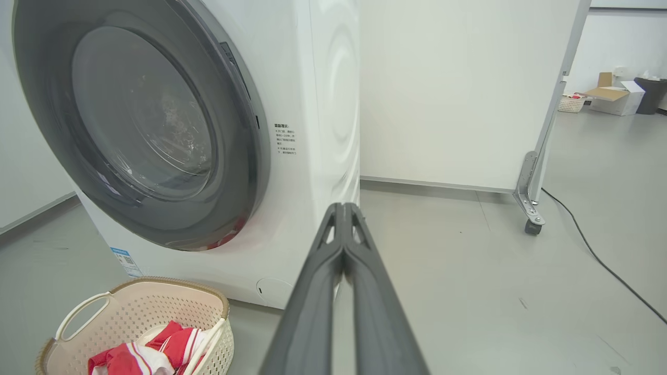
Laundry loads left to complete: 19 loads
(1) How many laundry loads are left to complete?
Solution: 19 loads
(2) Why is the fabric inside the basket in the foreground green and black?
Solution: The fabric in the basket is red and white, not green and black.
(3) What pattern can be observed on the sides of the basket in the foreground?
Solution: The sides of the basket are perforated with a pattern of many small holes.
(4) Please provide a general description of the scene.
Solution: A white front-loading washing machine stands on a grey floor, with a basket holding red and white fabric in front of it. A white panel on a wheeled frame stands behind, and a cardboard box and other items are visible in the background. The dark jaws of a gripper extend into the view from the bottom.
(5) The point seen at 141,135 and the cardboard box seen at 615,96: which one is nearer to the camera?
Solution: The point seen at 141,135 is closer.
